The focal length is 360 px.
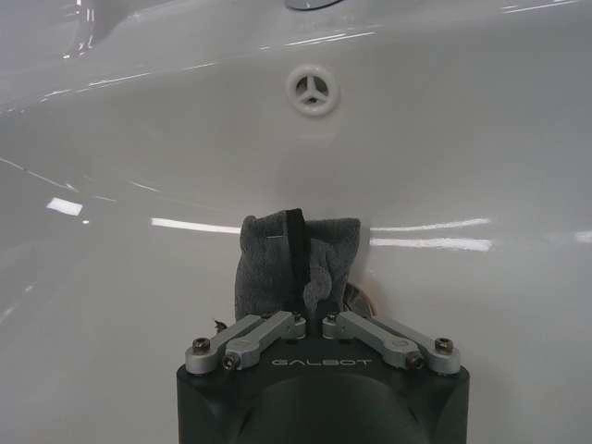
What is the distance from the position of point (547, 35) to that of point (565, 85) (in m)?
0.02

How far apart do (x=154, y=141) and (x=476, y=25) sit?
0.646ft

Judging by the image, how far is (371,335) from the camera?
130 millimetres

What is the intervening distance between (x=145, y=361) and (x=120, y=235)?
92 millimetres

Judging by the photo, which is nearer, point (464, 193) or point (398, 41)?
point (398, 41)

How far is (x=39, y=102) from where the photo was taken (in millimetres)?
247

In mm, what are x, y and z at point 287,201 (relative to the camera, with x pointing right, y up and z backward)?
(-3, 15, -233)

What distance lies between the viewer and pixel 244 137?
0.22 metres

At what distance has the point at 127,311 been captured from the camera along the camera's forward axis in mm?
258

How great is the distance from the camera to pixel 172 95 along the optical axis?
8.58 inches

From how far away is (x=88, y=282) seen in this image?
0.28m

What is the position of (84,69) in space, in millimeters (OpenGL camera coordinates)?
(-141, 105, -242)

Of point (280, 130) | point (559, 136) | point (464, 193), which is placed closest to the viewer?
point (559, 136)

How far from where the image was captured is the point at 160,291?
25.4 centimetres

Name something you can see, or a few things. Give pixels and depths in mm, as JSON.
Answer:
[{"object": "dark towel", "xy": [296, 260], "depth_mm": 184}]

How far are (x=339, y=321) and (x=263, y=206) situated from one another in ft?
0.37

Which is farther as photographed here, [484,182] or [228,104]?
[228,104]

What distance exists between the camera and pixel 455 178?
0.605 ft
